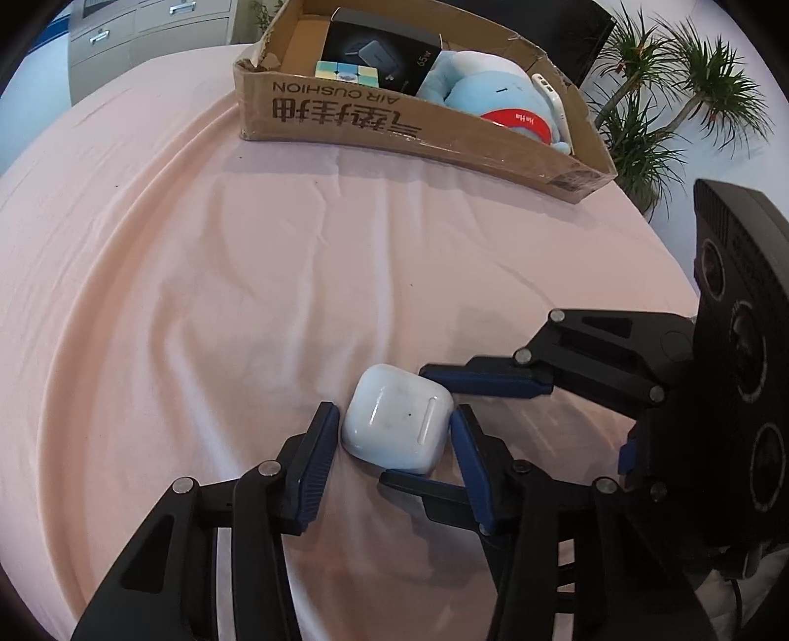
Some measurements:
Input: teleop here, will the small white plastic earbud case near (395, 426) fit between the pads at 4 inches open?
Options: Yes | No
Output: Yes
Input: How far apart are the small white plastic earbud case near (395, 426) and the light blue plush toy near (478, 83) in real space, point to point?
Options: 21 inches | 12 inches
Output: 12 inches
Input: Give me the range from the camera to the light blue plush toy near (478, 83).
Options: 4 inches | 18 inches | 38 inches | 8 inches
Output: 8 inches
